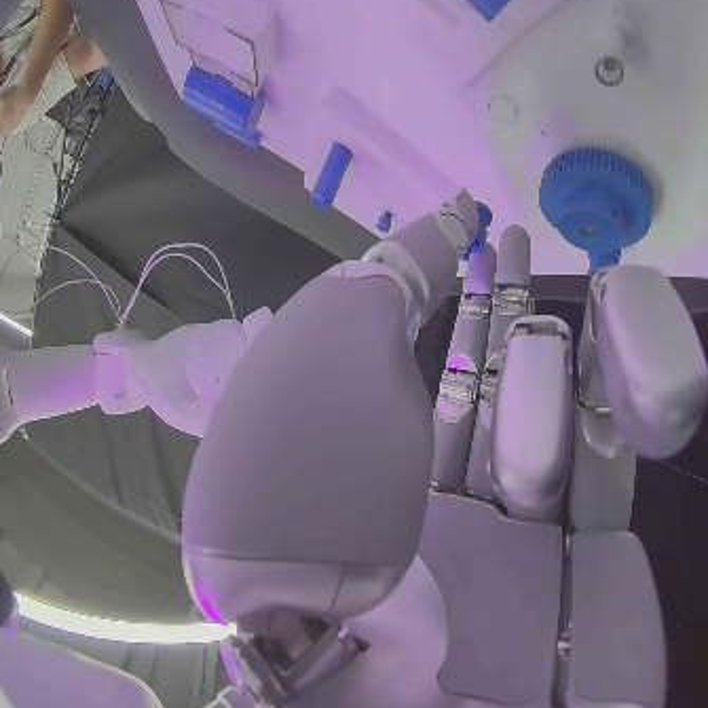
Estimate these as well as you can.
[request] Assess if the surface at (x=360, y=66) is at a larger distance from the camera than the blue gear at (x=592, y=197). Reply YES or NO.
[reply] YES
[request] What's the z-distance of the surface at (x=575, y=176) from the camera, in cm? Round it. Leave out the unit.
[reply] 9
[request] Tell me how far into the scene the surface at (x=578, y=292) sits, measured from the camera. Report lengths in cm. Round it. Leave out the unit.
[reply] 20
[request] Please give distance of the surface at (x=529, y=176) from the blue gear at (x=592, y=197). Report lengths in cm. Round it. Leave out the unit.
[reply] 4
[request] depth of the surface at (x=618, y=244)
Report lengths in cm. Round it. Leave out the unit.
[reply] 10
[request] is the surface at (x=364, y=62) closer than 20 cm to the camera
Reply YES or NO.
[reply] YES
